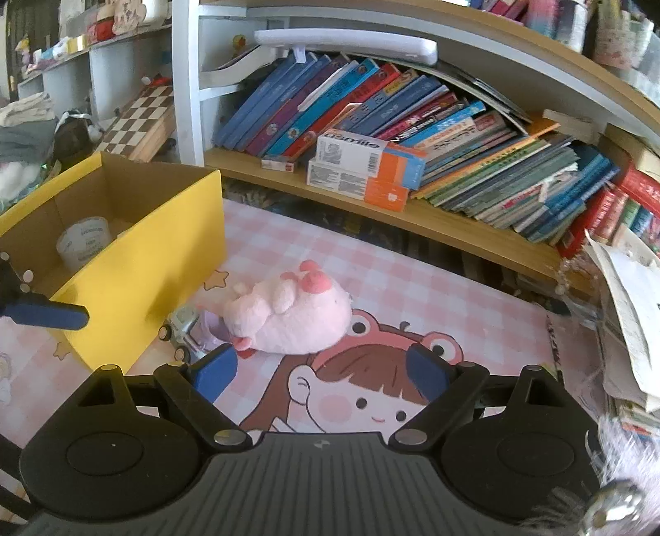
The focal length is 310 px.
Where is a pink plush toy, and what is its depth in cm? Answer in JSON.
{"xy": [299, 311], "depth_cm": 23.8}
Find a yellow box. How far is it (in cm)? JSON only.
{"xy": [168, 207], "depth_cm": 24.0}
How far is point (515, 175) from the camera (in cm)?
35.7
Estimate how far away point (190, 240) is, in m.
0.286
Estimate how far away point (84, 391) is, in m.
0.062
